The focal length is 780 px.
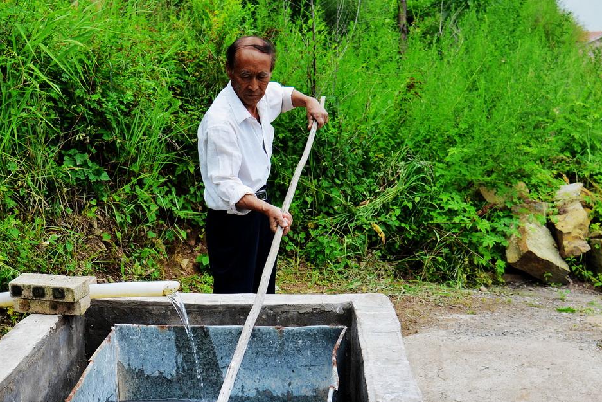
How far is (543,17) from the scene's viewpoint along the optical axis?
13.4 metres

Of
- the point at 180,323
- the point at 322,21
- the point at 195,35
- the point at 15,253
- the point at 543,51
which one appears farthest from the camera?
the point at 543,51

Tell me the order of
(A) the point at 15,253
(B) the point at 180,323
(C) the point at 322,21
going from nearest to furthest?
(B) the point at 180,323
(A) the point at 15,253
(C) the point at 322,21

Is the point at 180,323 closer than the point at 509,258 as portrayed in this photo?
Yes

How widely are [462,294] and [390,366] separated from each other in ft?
11.1

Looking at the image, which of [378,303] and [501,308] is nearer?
[378,303]

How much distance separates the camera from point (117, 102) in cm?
480

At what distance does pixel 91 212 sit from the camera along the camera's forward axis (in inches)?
180

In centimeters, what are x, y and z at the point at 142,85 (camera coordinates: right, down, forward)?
(-102, -73, 503)

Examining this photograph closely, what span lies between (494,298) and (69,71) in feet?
11.0

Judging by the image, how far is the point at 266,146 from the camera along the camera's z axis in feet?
13.4

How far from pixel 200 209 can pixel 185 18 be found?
1.66 metres

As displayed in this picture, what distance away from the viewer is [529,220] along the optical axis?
633 centimetres

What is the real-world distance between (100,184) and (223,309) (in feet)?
6.57

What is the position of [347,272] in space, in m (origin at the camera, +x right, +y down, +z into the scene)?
(0.34, 0.54, 5.92)

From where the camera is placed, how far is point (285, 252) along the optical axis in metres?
5.92

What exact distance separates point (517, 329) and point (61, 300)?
3333 mm

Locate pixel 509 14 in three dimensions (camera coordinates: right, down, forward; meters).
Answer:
(2.53, -2.27, 10.36)

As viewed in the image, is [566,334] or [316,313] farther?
[566,334]

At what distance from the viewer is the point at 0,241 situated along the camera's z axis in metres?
3.79

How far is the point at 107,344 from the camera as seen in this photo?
297cm

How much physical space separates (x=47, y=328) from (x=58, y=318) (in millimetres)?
136

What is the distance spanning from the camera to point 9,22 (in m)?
4.37
